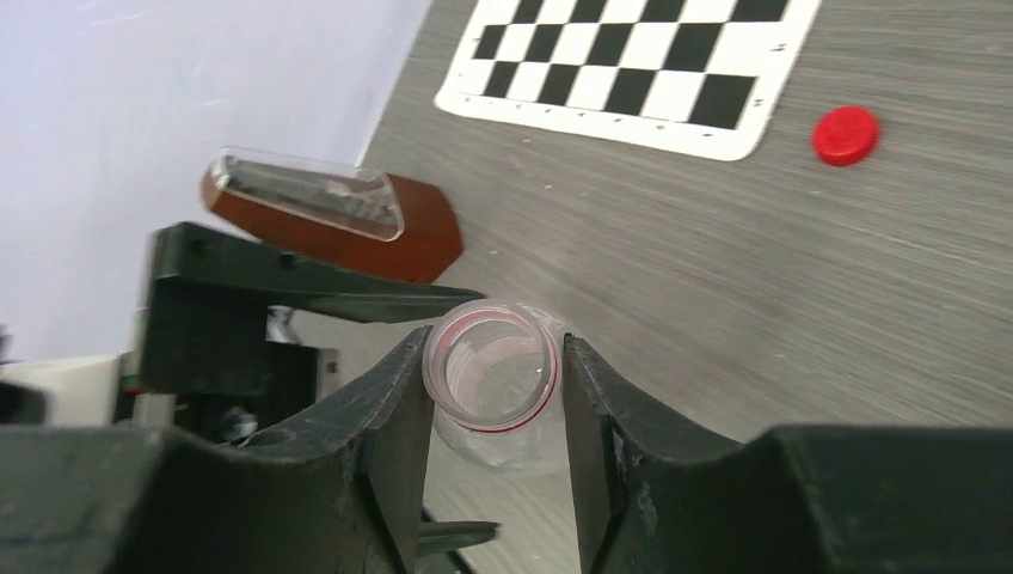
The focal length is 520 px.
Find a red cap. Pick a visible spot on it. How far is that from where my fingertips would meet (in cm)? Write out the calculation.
Where the fingertips would meet: pixel (498, 347), depth ≈ 14.9 cm
Red cap: pixel (846, 134), depth ≈ 28.0 cm
Forward = object depth − fingertip depth = 28.0 − 14.9 = 13.1 cm
Right of the fingertips ≈ 18.8 cm
Down from the fingertips ≈ -10.1 cm
Distance = √(forward² + right² + down²) = √(13.1² + 18.8² + (-10.1)²) = 25.0 cm
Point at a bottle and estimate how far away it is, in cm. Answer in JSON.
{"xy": [493, 346], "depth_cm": 13.9}
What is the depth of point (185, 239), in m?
0.19
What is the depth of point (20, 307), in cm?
53.1
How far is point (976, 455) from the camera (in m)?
0.03
